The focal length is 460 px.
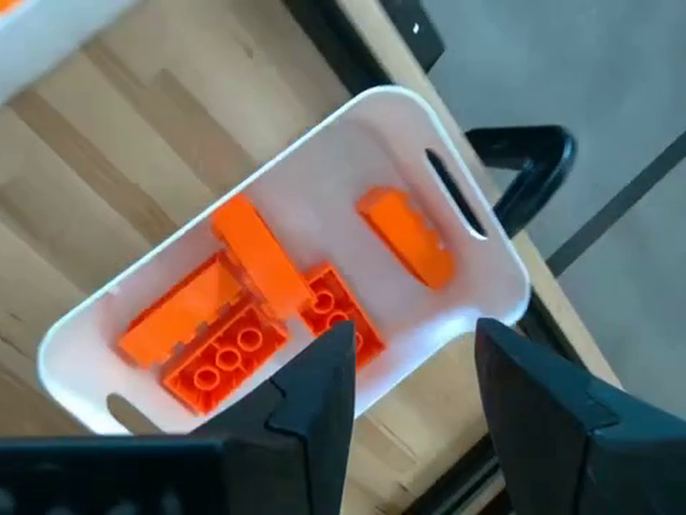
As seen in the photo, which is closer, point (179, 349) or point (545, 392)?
point (545, 392)

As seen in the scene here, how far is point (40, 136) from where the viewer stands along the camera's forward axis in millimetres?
243

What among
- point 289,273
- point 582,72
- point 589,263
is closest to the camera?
point 289,273

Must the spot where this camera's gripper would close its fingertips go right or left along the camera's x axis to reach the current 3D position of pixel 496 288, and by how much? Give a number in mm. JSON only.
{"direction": "right", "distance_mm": 66}

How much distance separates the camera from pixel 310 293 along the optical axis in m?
0.232

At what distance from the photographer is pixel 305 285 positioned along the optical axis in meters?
0.231

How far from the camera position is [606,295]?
55.77 inches

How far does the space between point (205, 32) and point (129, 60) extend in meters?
0.041

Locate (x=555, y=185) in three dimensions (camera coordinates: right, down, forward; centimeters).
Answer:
(12.6, -4.3, 26.6)

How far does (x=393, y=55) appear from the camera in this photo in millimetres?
263

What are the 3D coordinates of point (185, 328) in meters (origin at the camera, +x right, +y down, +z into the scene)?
(-0.081, 0.037, 0.247)

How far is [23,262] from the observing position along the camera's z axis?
254 millimetres

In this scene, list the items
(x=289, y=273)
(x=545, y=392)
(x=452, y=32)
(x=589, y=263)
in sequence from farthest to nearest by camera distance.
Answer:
(x=589, y=263) → (x=452, y=32) → (x=289, y=273) → (x=545, y=392)

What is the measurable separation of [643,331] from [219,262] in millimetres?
1664

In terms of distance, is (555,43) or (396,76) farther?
(555,43)

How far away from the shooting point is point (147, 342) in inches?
9.62

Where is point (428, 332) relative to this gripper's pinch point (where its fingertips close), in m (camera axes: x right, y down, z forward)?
(0.032, 0.026, 0.165)

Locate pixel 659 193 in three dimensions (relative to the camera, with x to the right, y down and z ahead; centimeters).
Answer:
(99.7, -20.0, 138.6)

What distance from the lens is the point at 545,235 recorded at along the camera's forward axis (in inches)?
51.88

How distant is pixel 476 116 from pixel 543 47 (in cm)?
26.4

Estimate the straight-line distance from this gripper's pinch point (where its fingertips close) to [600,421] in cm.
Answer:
5.2

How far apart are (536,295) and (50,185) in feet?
0.975

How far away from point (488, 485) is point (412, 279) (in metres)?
0.175

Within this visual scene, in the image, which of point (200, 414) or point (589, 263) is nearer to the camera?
point (200, 414)

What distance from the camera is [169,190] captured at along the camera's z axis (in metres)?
0.262

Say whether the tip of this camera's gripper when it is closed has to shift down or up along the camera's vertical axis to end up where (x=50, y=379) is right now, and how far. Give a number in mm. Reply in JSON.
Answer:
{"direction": "down", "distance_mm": 30}

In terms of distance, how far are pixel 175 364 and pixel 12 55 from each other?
158 millimetres
